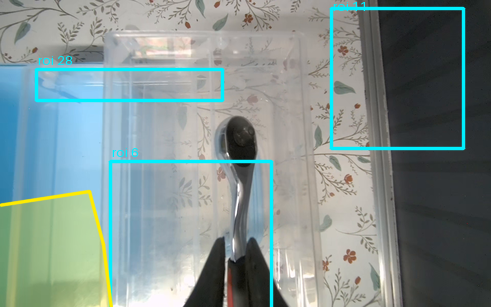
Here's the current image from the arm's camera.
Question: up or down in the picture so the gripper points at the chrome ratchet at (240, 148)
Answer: Up.

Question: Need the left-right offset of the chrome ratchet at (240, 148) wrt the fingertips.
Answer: 0.004 meters to the right.

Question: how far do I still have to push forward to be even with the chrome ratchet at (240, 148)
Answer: Around 0.033 meters.

